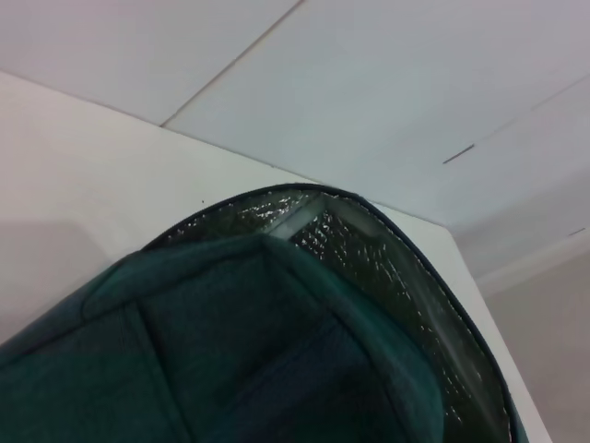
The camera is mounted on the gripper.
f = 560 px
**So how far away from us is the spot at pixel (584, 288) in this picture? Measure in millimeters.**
1377 mm.

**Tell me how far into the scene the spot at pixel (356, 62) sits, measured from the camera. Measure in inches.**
18.3 in.

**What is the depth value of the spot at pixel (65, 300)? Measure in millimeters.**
304 mm.

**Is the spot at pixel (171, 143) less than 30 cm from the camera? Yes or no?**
No.

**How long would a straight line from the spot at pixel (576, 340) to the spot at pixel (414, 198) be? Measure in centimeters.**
86.5 cm.

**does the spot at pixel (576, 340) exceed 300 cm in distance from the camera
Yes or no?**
No.

